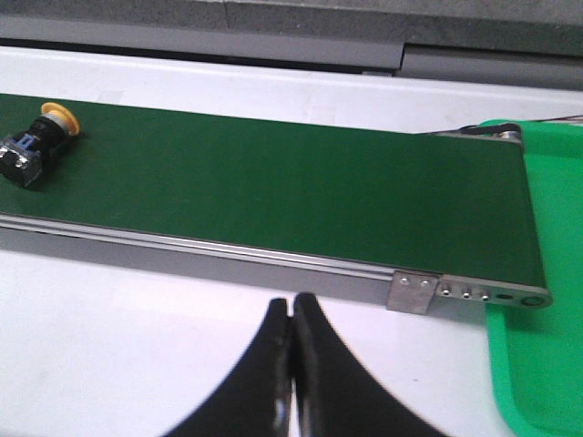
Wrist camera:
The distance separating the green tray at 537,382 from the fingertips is 30.7 centimetres.
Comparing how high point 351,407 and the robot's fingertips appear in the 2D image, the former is lower.
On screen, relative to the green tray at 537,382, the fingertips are higher.
